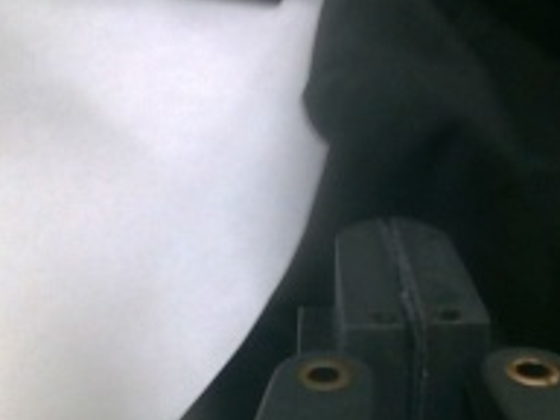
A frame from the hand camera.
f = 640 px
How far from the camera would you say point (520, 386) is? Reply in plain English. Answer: That's 66 mm.
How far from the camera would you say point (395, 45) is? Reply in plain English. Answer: That's 172 mm.
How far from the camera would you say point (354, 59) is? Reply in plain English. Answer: That's 170 mm.
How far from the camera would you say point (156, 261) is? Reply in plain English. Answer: That's 148 mm.
